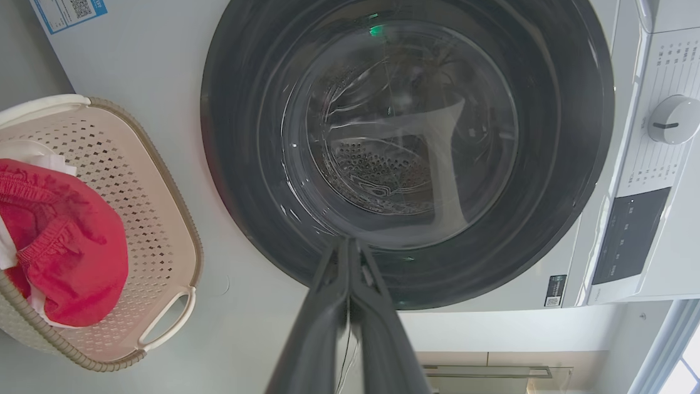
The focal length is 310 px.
Please verify whether the lens is less than 39 cm from point (567,171).

yes

Depth estimate for point (97,72), please.

36.2 cm

Need to know the nearer one: point (564,30) or point (516,301).

point (564,30)

Depth reading at point (574,162)?

30.0 cm

Need the farther of point (229,155) and point (365,136) from the camera.

point (365,136)

What's the length of the vector from point (516,301) to point (229,155)?

43.9 cm

